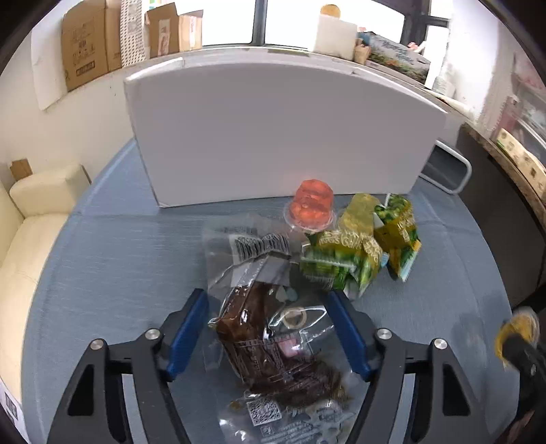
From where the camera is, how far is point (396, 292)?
0.456 ft

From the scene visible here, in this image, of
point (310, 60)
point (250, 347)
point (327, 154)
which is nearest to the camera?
point (250, 347)

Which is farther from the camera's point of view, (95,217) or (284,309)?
(95,217)

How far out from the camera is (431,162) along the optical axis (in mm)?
231

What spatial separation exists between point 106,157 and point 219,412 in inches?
27.51

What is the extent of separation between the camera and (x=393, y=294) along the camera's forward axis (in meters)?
0.138

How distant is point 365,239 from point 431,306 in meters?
0.096

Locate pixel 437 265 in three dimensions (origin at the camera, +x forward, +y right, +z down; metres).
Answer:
(0.157, 0.166, 0.028)

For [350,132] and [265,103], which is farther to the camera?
[350,132]

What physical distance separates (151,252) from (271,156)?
12.1 centimetres

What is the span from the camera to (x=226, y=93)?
0.109 metres

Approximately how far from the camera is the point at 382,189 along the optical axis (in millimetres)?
207

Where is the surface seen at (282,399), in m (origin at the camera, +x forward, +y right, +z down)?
(0.084, 0.007, 0.084)

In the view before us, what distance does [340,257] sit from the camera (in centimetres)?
11.8

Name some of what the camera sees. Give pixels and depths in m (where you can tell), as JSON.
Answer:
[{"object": "cream sofa", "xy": [31, 219]}, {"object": "white box", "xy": [273, 137], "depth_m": 0.142}, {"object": "red jelly cup", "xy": [312, 208], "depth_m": 0.158}]

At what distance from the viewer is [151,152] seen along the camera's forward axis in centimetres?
13.0

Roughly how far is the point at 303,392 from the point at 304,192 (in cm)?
13.6

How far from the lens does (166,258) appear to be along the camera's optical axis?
145mm
